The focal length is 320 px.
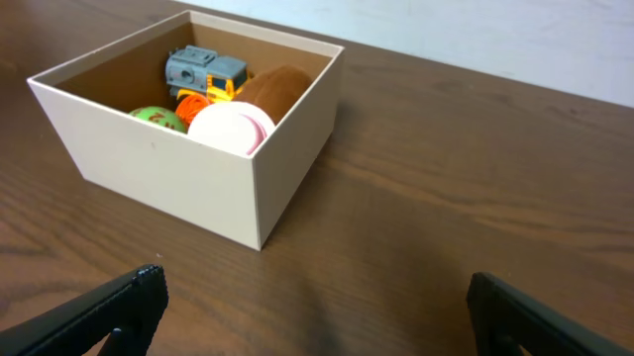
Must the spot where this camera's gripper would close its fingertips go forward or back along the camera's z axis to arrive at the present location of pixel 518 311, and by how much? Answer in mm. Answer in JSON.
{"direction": "back", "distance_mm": 22}

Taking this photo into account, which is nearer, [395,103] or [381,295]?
[381,295]

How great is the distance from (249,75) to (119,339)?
0.33 metres

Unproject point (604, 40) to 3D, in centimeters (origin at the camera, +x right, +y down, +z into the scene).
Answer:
(41.9, -19.7, 46.0)

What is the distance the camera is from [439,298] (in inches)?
9.78

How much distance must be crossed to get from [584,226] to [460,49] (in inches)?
13.55

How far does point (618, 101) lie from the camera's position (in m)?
0.50

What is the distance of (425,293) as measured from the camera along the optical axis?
250mm

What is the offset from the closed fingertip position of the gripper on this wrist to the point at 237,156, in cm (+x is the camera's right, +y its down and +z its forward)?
(-4.6, -4.7, 9.9)

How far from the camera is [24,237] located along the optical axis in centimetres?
25.6

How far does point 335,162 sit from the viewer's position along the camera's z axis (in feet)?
1.15

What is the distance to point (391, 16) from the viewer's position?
0.54 m

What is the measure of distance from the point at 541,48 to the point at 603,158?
202 millimetres

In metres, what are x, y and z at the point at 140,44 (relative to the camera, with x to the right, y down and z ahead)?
(-0.168, -0.128, 0.308)

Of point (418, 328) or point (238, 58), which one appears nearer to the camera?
point (418, 328)

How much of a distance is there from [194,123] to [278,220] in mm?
112

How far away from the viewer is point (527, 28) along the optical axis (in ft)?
1.58

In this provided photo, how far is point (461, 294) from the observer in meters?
0.25

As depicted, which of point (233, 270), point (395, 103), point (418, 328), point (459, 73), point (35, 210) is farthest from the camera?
point (459, 73)

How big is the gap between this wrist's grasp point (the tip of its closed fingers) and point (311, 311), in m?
0.15

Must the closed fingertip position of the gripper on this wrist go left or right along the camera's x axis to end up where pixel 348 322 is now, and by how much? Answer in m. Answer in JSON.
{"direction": "right", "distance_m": 0.025}

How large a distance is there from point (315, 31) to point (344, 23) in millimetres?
59

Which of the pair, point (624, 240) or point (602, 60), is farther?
point (602, 60)

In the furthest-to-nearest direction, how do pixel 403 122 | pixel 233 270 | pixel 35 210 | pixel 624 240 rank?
pixel 403 122, pixel 624 240, pixel 35 210, pixel 233 270

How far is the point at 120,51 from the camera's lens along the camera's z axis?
290mm

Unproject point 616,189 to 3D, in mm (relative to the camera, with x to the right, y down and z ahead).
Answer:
(338, 14, 356)

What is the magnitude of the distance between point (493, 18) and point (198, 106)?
461 millimetres
